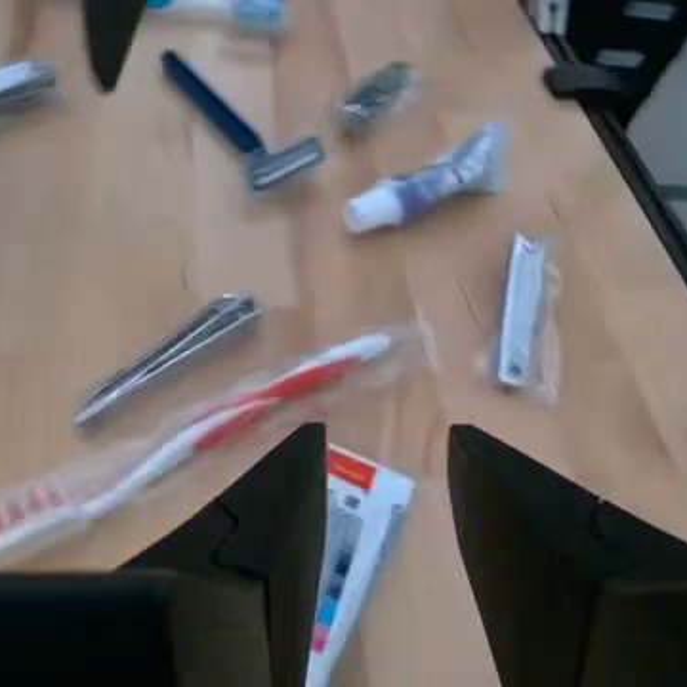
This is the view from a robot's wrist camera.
Q: The toothbrush near (44, 514): left or right of the hand? Answer in a sentence.
A: Aligning the TCP with the toothbrush near (44, 514) requires a shift to the left.
Q: In the gripper's frame of reference, is the small white toothpaste tube near (468, 170) up or down from the jaws' axis, and how much (mm)? Answer in a sentence.
A: To bring the jaws onto the small white toothpaste tube near (468, 170) vertically in the wrist view, the gripper should travel 35 millimetres up.
Q: need the TCP aimed at the toothbrush near (44, 514), camera frame up or down? Answer in a sentence.
A: In the camera picture, the jaws need to travel toward the toothbrush near (44, 514) by going down.
Q: sideways move needed to align with the small white toothpaste tube near (468, 170) (mm)? Answer in a sentence.
A: Measured left/right from the fingertips, the small white toothpaste tube near (468, 170) sits 53 millimetres to the right.
Q: how far ahead of the gripper tips is the small white toothpaste tube near (468, 170) along its axis
In mm, please. Answer in a sentence.
A: Looking down the gripper's axis, the fingertips are behind the small white toothpaste tube near (468, 170) by 212 millimetres.
Q: Camera-to-toothbrush near (44, 514) range (mm)? Answer in a sentence.
A: The camera is separated from the toothbrush near (44, 514) by 191 millimetres.
